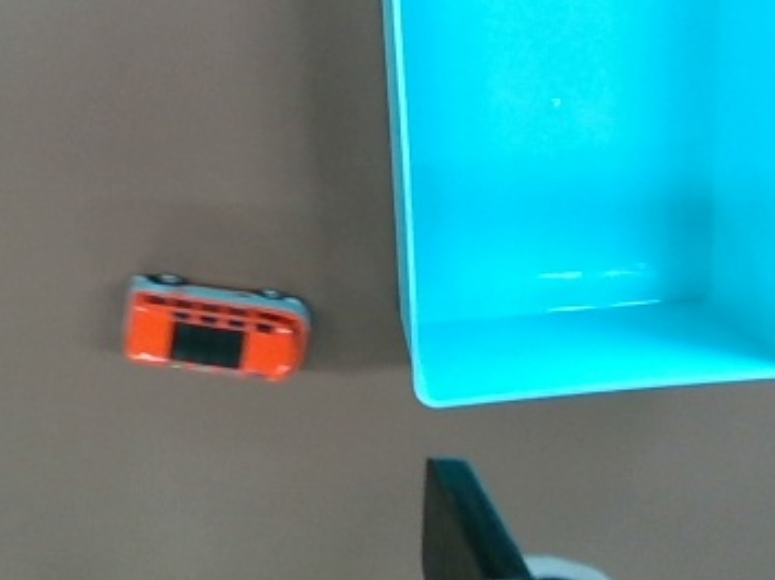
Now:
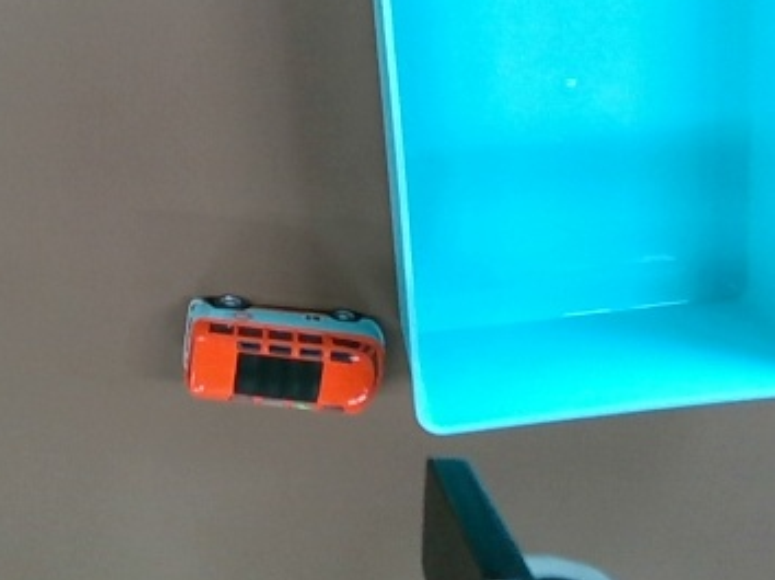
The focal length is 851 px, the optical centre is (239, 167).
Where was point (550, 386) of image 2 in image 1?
[535, 369]
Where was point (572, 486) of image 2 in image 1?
[553, 471]
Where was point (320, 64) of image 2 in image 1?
[336, 80]
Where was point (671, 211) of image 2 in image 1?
[644, 220]
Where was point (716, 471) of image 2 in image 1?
[683, 460]
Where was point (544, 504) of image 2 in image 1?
[527, 487]
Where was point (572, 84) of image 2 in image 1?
[558, 104]
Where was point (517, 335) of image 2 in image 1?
[506, 329]
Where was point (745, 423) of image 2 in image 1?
[709, 416]
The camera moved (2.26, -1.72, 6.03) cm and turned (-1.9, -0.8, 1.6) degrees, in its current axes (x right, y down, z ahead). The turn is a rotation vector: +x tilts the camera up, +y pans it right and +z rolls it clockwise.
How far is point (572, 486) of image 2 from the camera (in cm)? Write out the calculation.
In image 1: (553, 471)
Lens distortion: small
With the camera's turn undone = (553, 471) rotated by (1.9, 0.8, -1.6) degrees = (571, 432)
Disparity in y = 432 - 486 = -54 px
Pixels from centre = 432 - 167 = 265 px
Depth = (focal length * move down - pixels from centre * move ahead) / disparity = (851 * (-1.72) - 265 * 6.03) / (-54) = (-1463.72 - 1597.95) / (-54) = -3061.67 / (-54) = 56.7 cm
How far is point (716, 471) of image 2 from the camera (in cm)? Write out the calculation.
In image 1: (683, 460)
Lens distortion: small
With the camera's turn undone = (683, 460) rotated by (1.9, 0.8, -1.6) degrees = (701, 418)
Disparity in y = 418 - 471 = -53 px
Pixels from centre = 418 - 167 = 251 px
Depth = (focal length * move down - pixels from centre * move ahead) / disparity = (851 * (-1.72) - 251 * 6.03) / (-53) = (-1463.72 - 1513.53) / (-53) = -2977.25 / (-53) = 56.2 cm
